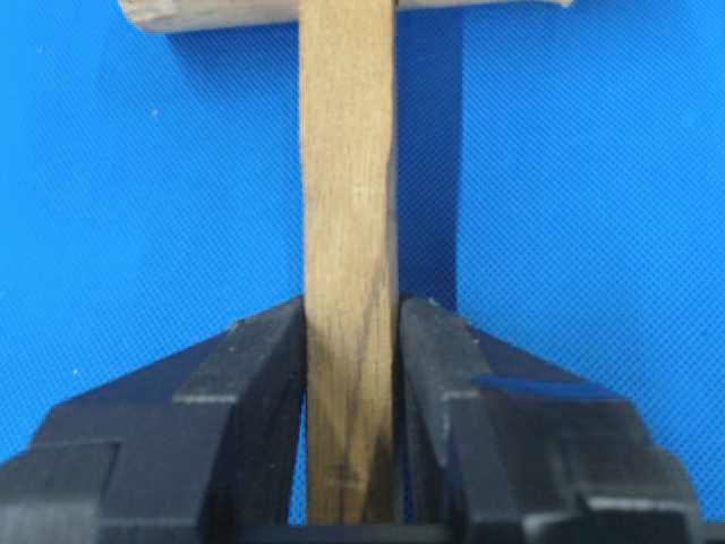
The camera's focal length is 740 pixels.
In the real scene, point <128, 290> and point <150, 375> are separated by 7.2 cm, point to point.
The segment joining point <76, 455> and point <102, 365> has a length of 8.7 cm.
Point <150, 375> sits 8.6 cm from the camera.
From the lens, point <76, 455> is about 6.7 cm away.
